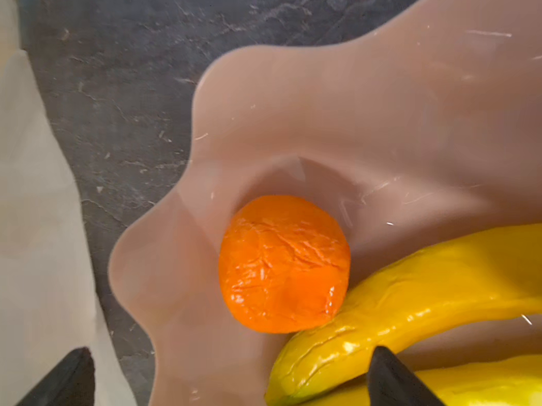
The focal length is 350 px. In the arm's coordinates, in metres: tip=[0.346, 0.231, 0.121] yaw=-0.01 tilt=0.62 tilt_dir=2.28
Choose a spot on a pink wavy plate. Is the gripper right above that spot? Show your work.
Pink wavy plate: at (440, 94)
Going straight down, the gripper lands at: (283, 301)
Offset right in the picture ≈ 0.056 m
Offset up in the picture ≈ 0.077 m
Picture right, in the arm's axes = (cos(yaw), sin(yaw)) = (cos(-0.01), sin(-0.01)) = (1.000, -0.010)
Picture up, in the arm's axes = (-sin(yaw), cos(yaw)) = (0.010, 1.000)
Move = offset right · picture right + offset up · picture up = 0.056 · (1.000, -0.010) + 0.077 · (0.010, 1.000) = (0.057, 0.076) m
Goal = tip + move = (0.346, 0.231) + (0.057, 0.076) = (0.403, 0.307) m
Distance to move = √(0.057² + 0.076²) = 0.095 m
Lined up (within 0.02 m)? 0.095 ≥ 0.02, so no
